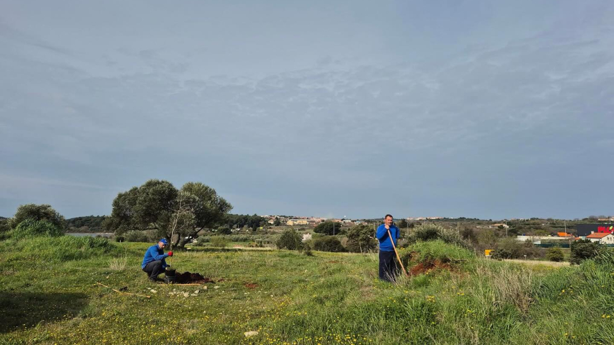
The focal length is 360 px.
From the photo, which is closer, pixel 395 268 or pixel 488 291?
pixel 488 291

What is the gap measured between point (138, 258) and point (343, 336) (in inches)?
602

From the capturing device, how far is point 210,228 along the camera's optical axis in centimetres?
3697

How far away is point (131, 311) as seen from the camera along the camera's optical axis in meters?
8.44

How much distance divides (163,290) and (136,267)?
15.0 ft

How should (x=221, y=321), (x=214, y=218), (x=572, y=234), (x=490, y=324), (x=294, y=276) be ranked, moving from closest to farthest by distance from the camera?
(x=490, y=324) < (x=221, y=321) < (x=294, y=276) < (x=214, y=218) < (x=572, y=234)

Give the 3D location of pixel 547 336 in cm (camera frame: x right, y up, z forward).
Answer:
(334, -228, 505)

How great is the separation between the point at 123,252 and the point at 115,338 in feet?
46.7

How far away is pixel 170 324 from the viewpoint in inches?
291

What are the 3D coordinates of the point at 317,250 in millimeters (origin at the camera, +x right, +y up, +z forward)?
(1209, -9115, 42562)

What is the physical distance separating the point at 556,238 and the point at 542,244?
12311mm

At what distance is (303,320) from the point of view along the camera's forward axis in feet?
22.7

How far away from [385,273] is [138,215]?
29.9m

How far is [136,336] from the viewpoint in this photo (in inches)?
257

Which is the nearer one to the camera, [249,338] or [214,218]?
[249,338]

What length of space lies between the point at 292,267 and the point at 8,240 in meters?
13.9

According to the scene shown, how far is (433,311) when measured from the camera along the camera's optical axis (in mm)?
6359

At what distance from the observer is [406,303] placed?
6.66 m

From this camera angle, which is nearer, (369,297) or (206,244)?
(369,297)

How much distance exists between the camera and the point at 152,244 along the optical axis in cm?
3069

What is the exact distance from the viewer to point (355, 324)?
6.39 m

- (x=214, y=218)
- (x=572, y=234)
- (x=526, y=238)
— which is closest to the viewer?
(x=214, y=218)

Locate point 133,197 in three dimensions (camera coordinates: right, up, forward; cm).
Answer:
(-1668, -239, 3500)
